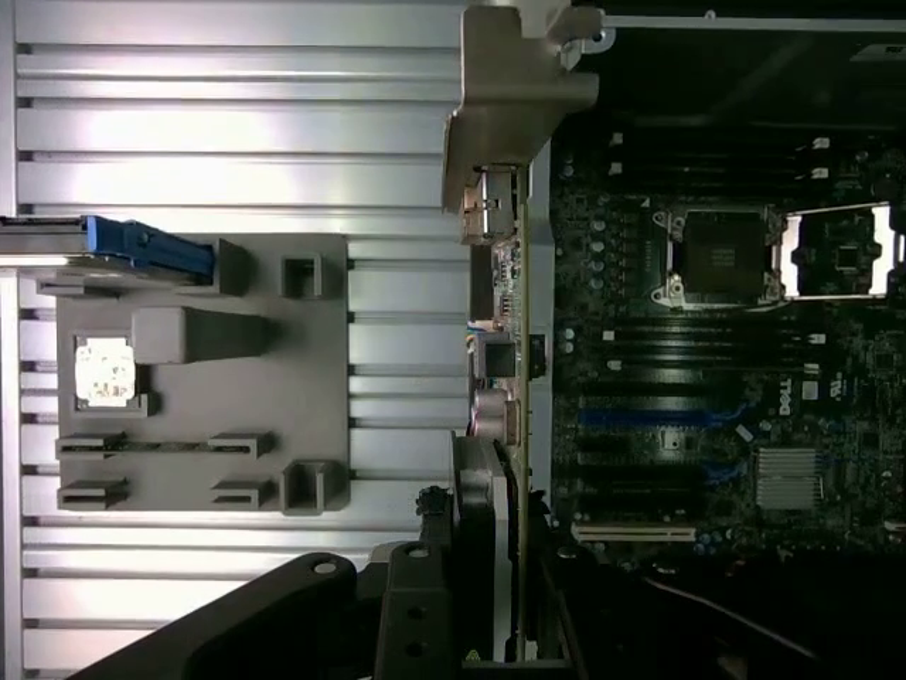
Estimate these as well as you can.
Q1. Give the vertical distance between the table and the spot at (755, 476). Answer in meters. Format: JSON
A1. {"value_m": 0.016}

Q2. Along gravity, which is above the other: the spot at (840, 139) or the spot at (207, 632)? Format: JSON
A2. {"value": "spot at (207, 632)"}

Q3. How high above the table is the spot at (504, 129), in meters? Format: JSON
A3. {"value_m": 0.297}

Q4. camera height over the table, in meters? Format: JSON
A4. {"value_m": 0.417}

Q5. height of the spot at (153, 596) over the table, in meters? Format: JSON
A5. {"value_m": 0.000}

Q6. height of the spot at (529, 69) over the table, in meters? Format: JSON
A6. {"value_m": 0.309}

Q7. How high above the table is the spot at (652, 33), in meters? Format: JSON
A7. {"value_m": 0.159}

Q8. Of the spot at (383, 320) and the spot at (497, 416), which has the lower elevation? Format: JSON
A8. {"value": "spot at (383, 320)"}

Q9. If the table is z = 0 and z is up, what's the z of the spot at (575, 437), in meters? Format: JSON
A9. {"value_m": 0.016}

